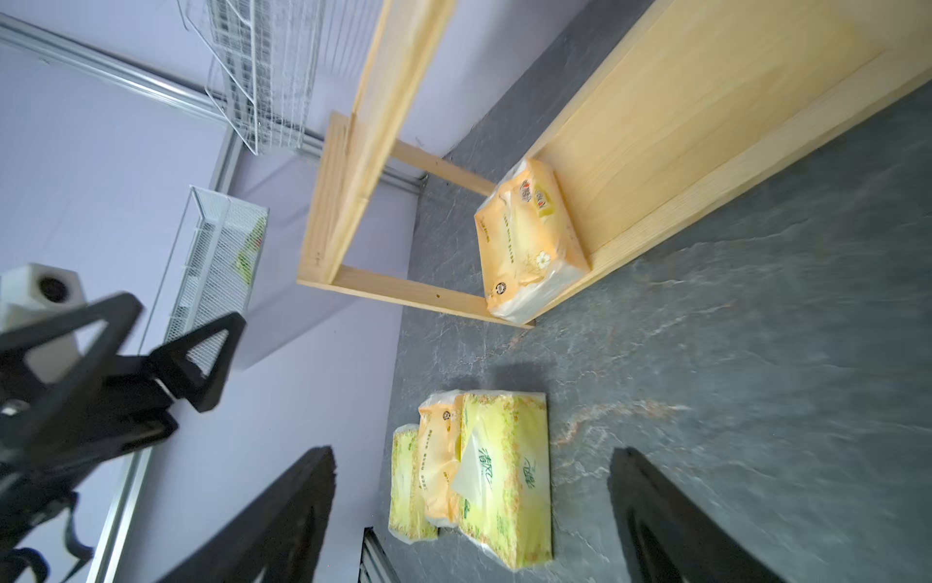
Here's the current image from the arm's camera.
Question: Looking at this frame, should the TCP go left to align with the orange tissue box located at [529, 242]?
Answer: no

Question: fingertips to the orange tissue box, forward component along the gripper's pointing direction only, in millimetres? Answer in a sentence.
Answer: Ignoring sideways offset, the orange tissue box is ahead of the fingertips along the gripper's pointing direction by 201 millimetres.

